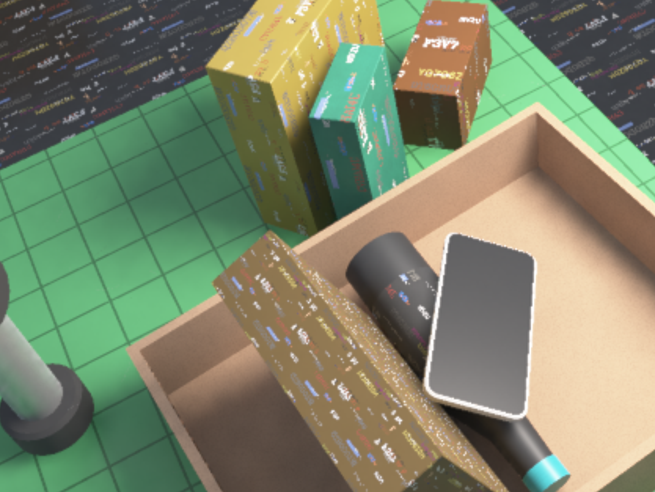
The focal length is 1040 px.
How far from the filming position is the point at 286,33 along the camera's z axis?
0.811 meters

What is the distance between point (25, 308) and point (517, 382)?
0.458 meters

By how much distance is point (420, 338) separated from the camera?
783 mm

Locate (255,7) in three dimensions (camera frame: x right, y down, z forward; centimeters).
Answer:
(-5.8, -19.3, 83.7)

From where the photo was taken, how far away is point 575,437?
2.546 feet

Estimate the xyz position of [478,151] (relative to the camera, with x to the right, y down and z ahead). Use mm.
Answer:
(128, -80, 874)

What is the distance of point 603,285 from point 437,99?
0.220 metres

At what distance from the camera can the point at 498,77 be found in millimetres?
1017

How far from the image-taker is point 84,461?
0.848m

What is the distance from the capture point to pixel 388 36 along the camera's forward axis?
108.1 centimetres

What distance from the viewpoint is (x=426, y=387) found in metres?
0.730

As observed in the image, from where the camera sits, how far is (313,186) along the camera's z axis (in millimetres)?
893
